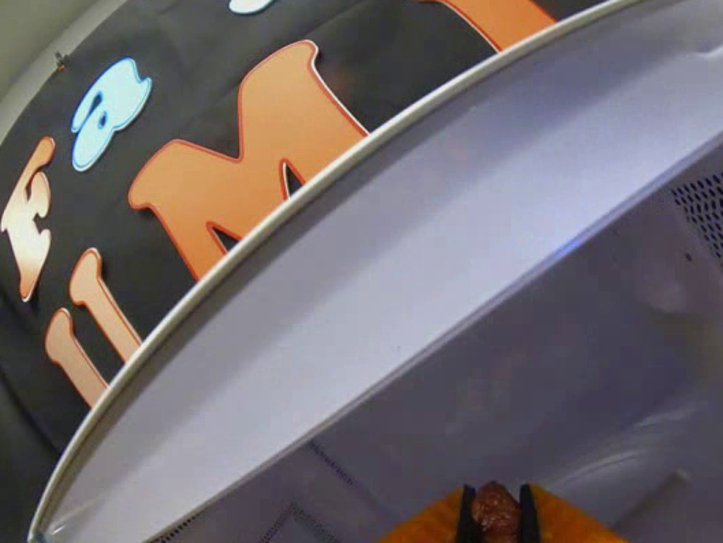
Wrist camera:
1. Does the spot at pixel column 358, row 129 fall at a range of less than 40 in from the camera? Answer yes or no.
yes
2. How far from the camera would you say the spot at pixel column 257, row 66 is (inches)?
Depth: 22.8 in.
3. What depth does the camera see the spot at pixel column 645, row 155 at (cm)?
It's about 5.2 cm away.
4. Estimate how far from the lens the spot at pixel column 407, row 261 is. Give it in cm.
That's 6.1 cm.
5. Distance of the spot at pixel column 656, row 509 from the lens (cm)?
The camera is 16.1 cm from the spot at pixel column 656, row 509.
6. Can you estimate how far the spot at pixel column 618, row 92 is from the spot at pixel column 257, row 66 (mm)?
About 648 mm, straight-line.
